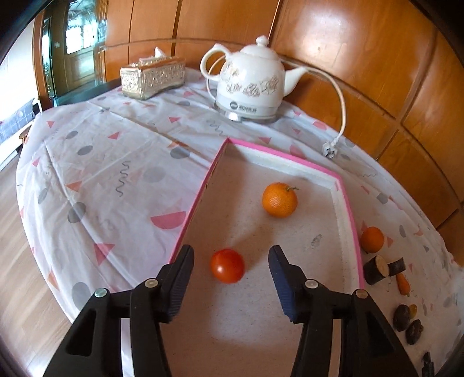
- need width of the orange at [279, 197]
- I'd estimate 4.0 cm.
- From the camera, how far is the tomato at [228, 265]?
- Approximately 13.3 cm.
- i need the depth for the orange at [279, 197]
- 18.2 cm or so.
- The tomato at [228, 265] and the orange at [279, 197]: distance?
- Looks like 9.1 cm.
